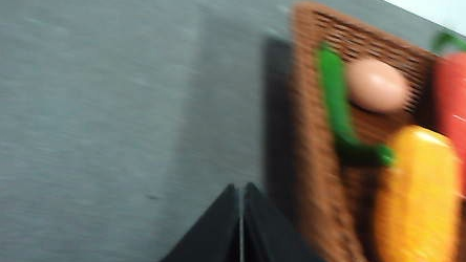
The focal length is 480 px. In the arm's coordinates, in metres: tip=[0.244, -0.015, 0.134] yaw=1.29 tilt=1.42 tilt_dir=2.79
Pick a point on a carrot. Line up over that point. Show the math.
Carrot: at (462, 107)
Spot straight below the gripper: below the picture
Gap right in the picture: about 0.213 m
Gap up in the picture: about 0.234 m
Picture right, in the arm's axes = (cos(yaw), sin(yaw)) = (cos(1.29), sin(1.29)) = (0.277, 0.961)
Picture up, in the arm's axes = (-sin(yaw), cos(yaw)) = (-0.961, 0.277)
Move = gap right * picture right + gap up * picture up = 0.213 * (0.277, 0.961) + 0.234 * (-0.961, 0.277) = (-0.166, 0.270) m
Target = tip + move = (0.244, -0.015) + (-0.166, 0.270) = (0.078, 0.255) m
Length of the move = sqrt((-0.166)^2 + 0.270^2) = 0.317 m
Already lined up (within 0.02 m)? 0.317 >= 0.02, so no
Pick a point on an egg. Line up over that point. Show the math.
Egg: at (378, 85)
Spot straight below the gripper: below the picture
Gap right in the picture: about 0.148 m
Gap up in the picture: about 0.249 m
Picture right, in the arm's axes = (cos(yaw), sin(yaw)) = (cos(1.29), sin(1.29)) = (0.277, 0.961)
Picture up, in the arm's axes = (-sin(yaw), cos(yaw)) = (-0.961, 0.277)
Move = gap right * picture right + gap up * picture up = 0.148 * (0.277, 0.961) + 0.249 * (-0.961, 0.277) = (-0.198, 0.211) m
Target = tip + move = (0.244, -0.015) + (-0.198, 0.211) = (0.046, 0.196) m
Length of the move = sqrt((-0.198)^2 + 0.211^2) = 0.289 m
Already lined up (within 0.02 m)? 0.289 >= 0.02, so no
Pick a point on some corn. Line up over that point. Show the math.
Corn: at (418, 209)
Spot straight below the gripper: below the picture
Gap right in the picture: about 0.130 m
Gap up in the picture: about 0.102 m
Picture right, in the arm's axes = (cos(yaw), sin(yaw)) = (cos(1.29), sin(1.29)) = (0.277, 0.961)
Picture up, in the arm's axes = (-sin(yaw), cos(yaw)) = (-0.961, 0.277)
Move = gap right * picture right + gap up * picture up = 0.130 * (0.277, 0.961) + 0.102 * (-0.961, 0.277) = (-0.062, 0.153) m
Target = tip + move = (0.244, -0.015) + (-0.062, 0.153) = (0.182, 0.138) m
Length of the move = sqrt((-0.062)^2 + 0.153^2) = 0.165 m
Already lined up (within 0.02 m)? 0.165 >= 0.02, so no
